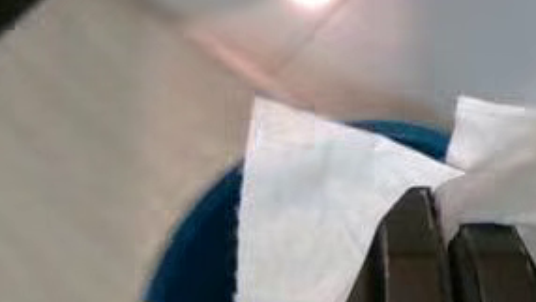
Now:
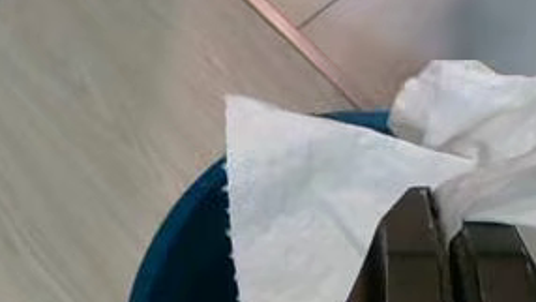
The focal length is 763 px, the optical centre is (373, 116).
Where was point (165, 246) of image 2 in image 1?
[169, 278]
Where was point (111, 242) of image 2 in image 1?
out of view
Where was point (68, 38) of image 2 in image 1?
[40, 113]
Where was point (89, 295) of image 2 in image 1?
out of view
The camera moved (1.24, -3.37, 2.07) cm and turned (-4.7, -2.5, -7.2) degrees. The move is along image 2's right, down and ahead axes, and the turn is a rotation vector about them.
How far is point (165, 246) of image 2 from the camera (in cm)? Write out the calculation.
Same point in image 1: (169, 278)
Lens distortion: small
With the camera's turn undone = (169, 278) rotated by (4.7, 2.5, 7.2) degrees = (192, 188)
Shift in y = 188 - 246 = -58 px
Pixels from centre = 188 - 116 = 72 px
Depth = (focal length * move down - pixels from centre * move ahead) / shift = (763 * (-3.37) - 72 * 2.07) / (-58) = (-2571.31 - 149.04) / (-58) = -2720.35 / (-58) = 46.9 cm
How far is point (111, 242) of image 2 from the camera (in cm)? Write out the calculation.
Same point in image 1: out of view, so can't triangulate
Depth by eye ≈ 80.1 cm
